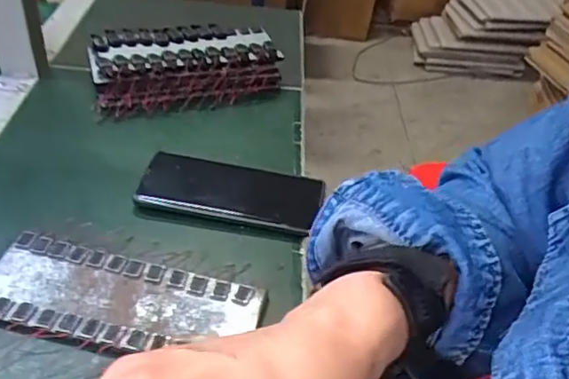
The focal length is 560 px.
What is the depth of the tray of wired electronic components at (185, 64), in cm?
64.0
